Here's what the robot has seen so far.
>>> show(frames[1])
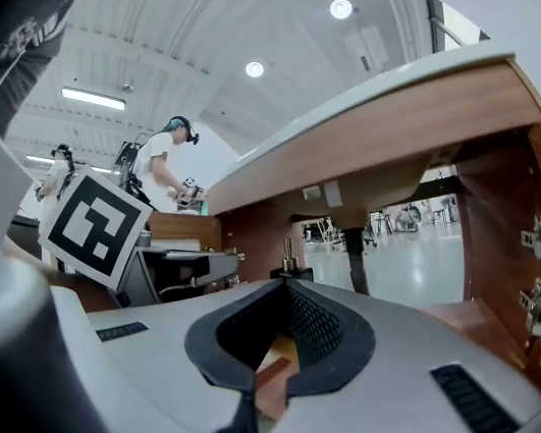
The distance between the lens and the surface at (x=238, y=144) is 7.9 m.
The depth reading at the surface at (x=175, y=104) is 2.1 m.
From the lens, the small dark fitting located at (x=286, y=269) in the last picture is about 0.3 m away.
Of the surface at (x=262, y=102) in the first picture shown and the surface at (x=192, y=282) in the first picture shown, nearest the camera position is the surface at (x=192, y=282) in the first picture shown.
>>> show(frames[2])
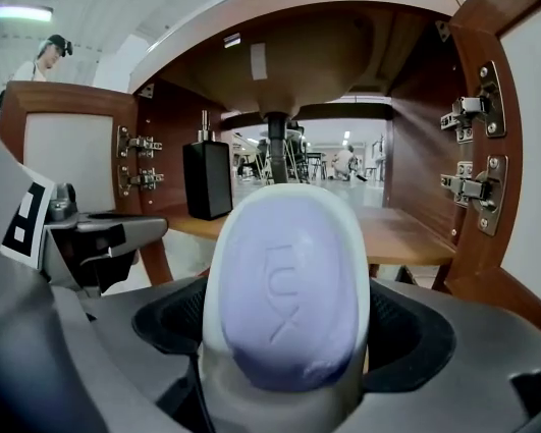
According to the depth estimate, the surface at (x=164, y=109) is 0.3 m from the camera.
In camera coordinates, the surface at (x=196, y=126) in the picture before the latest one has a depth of 3.6 m.
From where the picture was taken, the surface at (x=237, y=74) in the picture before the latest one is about 4.0 m away.
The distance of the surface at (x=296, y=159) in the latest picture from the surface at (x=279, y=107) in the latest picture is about 1.9 m.
